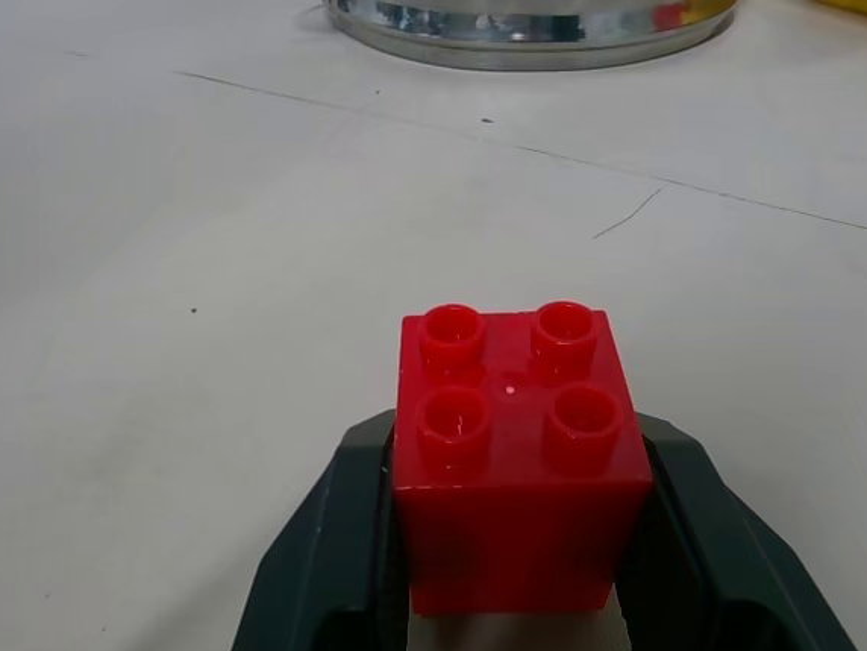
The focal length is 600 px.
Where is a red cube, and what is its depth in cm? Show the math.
Location: (520, 469)
Edge pixels: (392, 460), (644, 454)
Apparent size = √((644 - 392)² + (460 - 454)²) = 252 px
Actual size ≈ 3.0 cm
Distance from the camera = focal length · actual size / apparent size = 600 · 3.0 / 252 = 7.1 cm
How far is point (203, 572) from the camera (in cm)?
10.4
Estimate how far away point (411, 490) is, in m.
0.07
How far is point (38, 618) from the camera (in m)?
0.10
